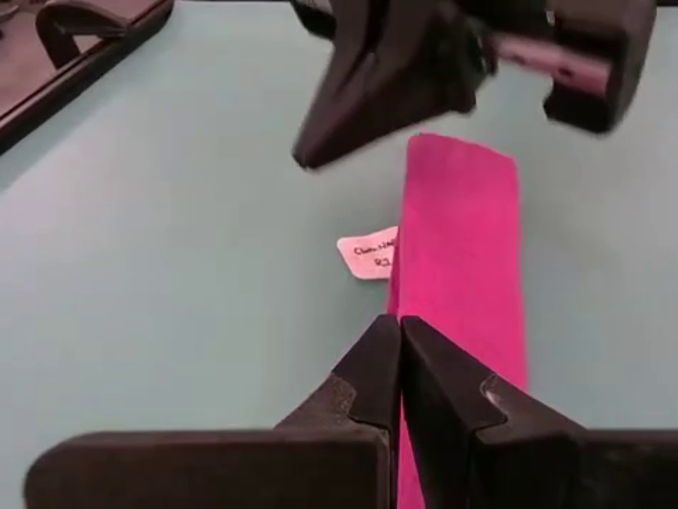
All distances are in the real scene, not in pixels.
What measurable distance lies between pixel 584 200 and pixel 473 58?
0.122m

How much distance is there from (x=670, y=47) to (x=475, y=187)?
282 millimetres

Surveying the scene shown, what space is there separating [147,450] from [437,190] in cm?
21.6

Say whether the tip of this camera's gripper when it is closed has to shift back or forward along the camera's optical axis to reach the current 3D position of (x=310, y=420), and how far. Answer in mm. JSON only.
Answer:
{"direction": "back", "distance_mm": 49}

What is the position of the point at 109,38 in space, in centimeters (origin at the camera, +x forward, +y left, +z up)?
(45.5, 22.5, 21.1)

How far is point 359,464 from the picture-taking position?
3.6 centimetres

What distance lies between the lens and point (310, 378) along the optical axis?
0.699 ft

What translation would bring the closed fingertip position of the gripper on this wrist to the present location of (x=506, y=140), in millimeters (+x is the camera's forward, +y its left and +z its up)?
(202, -101, 99)

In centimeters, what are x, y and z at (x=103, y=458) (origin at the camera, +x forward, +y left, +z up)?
(3.6, 1.8, -1.6)

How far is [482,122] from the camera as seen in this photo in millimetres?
329

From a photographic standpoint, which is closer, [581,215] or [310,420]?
[310,420]

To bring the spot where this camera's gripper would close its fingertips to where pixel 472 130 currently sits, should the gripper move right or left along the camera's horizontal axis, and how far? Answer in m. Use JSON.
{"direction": "right", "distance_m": 0.081}

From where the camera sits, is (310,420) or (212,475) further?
(310,420)

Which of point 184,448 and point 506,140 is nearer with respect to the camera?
point 184,448

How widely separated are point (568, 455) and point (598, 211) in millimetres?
264

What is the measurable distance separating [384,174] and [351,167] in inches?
0.93

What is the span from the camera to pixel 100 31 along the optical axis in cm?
45.3

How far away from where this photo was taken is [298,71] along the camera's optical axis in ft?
1.292

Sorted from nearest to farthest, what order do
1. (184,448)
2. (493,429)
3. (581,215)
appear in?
(184,448), (493,429), (581,215)

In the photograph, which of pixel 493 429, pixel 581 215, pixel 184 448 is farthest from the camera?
pixel 581 215

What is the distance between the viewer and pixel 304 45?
42.7 cm

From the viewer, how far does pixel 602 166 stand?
0.934 ft

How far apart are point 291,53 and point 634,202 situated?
307 mm

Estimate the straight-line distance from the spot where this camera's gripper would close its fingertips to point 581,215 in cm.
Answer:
20.1

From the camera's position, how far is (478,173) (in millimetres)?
244

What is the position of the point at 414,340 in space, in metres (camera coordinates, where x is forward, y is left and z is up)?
(0.089, -0.015, -0.017)

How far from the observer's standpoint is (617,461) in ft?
0.113
